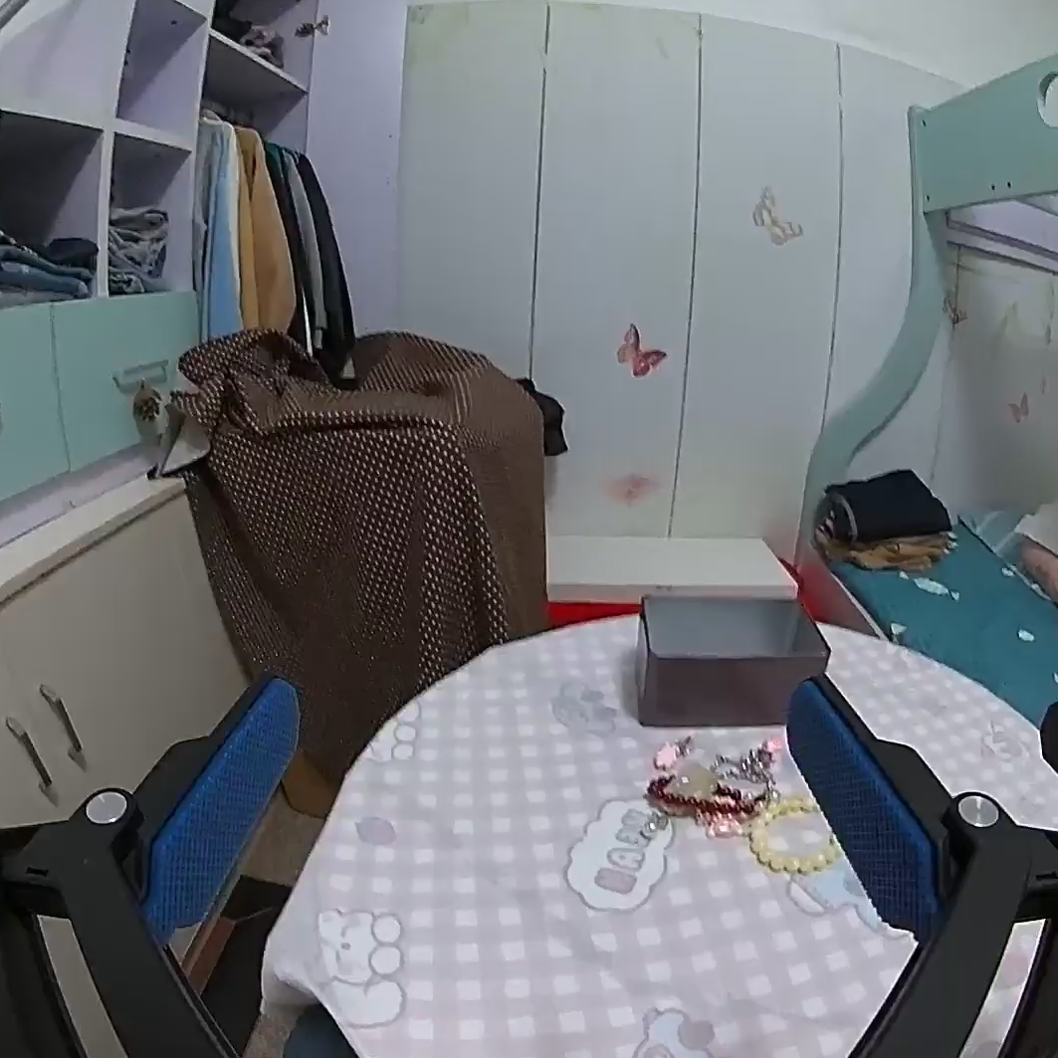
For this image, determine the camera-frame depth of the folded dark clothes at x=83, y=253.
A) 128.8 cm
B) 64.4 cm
B)
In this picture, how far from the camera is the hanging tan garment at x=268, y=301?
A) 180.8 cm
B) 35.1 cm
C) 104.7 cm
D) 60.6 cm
C)
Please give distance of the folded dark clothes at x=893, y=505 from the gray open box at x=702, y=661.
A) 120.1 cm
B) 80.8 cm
A)
